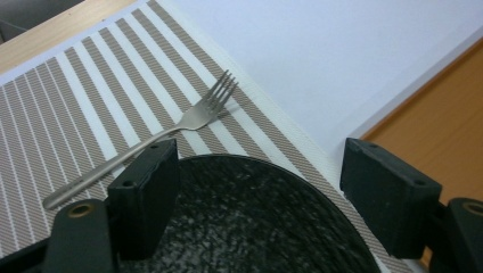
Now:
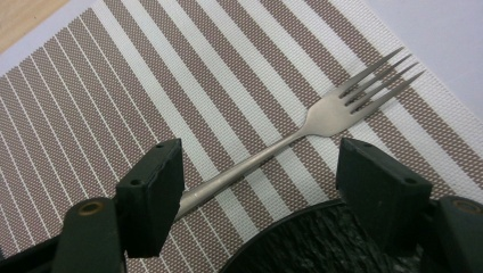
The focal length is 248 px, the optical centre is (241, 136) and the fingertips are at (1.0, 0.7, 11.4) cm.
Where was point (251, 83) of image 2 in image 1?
[147, 94]
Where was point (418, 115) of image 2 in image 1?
[252, 115]
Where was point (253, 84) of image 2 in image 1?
[148, 95]
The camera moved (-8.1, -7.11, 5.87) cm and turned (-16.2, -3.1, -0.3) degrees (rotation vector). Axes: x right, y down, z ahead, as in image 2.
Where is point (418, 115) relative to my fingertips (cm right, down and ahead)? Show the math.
Same point in image 1: (252, 115)
Lens distortion: small
With the camera's turn undone = (252, 115) rotated by (16.2, 3.1, 0.3) degrees = (267, 40)
Shift in x = 267 - 418 = -151 px
Pixels from centre = 267 - 241 = 26 px
Depth = (focal length * move right - pixels from centre * move ahead) / shift = (248 * (-8.1) - 26 * 5.87) / (-151) = (-2008.8 - 152.62) / (-151) = -2161.42 / (-151) = 14.3 cm
Right of the camera = (x - centre x) * depth / focal length = (418 - 241) * 14.3 / 248 = 10.2 cm
Down from the camera = (y - centre y) * depth / focal length = (115 - 136) * 14.3 / 248 = -1.2 cm
Offset = (right, down, depth) - fingertips = (10.2, -1.2, 14.3) - (1.0, 0.7, 11.4) = (9.2, -1.9, 2.9) cm
Between the fingers? no
